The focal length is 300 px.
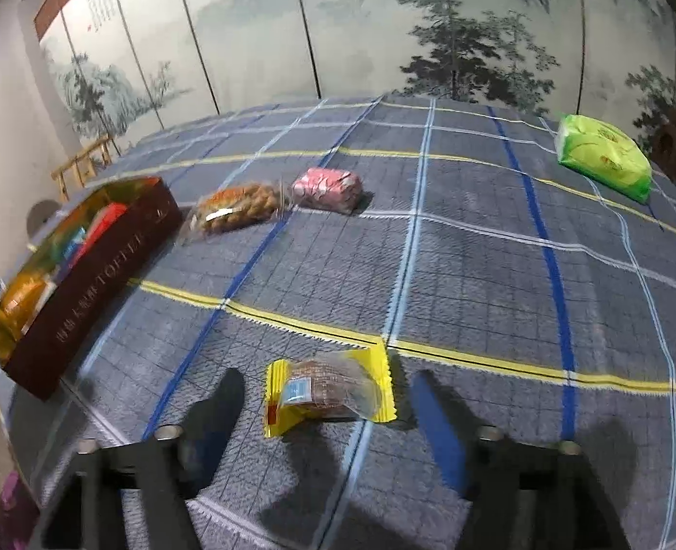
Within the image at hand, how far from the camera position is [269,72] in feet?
3.131

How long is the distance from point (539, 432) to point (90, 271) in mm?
318

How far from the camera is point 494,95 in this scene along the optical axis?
77.4cm

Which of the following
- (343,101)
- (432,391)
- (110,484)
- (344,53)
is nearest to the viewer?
(110,484)

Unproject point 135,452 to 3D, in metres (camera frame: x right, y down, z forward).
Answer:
(-0.056, 0.048, 0.057)

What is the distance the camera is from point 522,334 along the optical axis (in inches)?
5.46

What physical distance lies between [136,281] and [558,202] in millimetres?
389

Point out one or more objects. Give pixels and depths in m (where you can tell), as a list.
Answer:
- gold-lined toffee tin [84,277]: 0.176 m
- pink packet [326,190]: 0.219 m
- green pack [603,158]
- nut bag [234,207]: 0.233 m
- yellow-edged snack packet [328,393]: 0.116 m

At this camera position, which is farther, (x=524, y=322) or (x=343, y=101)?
(x=343, y=101)

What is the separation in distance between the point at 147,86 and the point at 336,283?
171.8 cm

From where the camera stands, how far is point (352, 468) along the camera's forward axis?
0.108 m

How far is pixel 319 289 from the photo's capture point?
0.181 meters

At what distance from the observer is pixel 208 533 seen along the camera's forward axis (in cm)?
8.7

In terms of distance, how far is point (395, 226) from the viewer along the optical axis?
0.212m

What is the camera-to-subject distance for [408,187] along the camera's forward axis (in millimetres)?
247

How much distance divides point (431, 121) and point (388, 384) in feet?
1.261

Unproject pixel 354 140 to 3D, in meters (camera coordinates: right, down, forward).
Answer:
(0.021, -0.166, 0.339)

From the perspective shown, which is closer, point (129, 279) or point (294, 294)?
point (294, 294)
